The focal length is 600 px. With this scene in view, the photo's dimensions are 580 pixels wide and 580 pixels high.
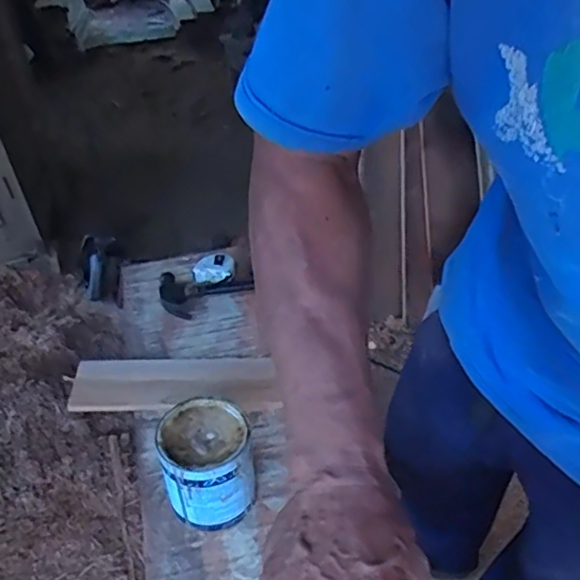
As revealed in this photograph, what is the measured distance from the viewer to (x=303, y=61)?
0.328m

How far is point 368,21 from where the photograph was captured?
29.6 cm

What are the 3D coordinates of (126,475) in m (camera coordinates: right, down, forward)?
(-0.364, 0.412, 1.294)

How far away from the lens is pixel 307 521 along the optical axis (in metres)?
0.320

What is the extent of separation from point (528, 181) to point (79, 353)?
1458 mm

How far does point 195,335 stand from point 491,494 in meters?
0.536

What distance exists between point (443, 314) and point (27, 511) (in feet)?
2.961

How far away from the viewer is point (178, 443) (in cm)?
69.5

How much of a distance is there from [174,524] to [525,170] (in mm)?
618

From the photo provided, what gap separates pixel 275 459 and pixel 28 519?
0.611m

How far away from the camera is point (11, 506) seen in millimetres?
1106

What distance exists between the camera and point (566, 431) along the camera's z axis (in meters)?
0.532

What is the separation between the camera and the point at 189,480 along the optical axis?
0.662 m

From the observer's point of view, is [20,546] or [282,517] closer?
[282,517]

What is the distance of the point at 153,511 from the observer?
0.754 metres

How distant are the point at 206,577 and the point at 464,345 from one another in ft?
1.294

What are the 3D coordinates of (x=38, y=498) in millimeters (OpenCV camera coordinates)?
(-502, 418, 1151)

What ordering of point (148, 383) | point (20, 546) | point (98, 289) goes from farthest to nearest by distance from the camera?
point (98, 289) > point (20, 546) > point (148, 383)

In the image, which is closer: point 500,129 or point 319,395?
point 500,129

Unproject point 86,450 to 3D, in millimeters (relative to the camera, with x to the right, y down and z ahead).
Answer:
(-451, 355, 1290)

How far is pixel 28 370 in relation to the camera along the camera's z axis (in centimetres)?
141.5

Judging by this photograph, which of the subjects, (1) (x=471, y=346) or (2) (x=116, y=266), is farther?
(2) (x=116, y=266)

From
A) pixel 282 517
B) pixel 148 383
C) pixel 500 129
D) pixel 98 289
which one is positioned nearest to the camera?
pixel 500 129
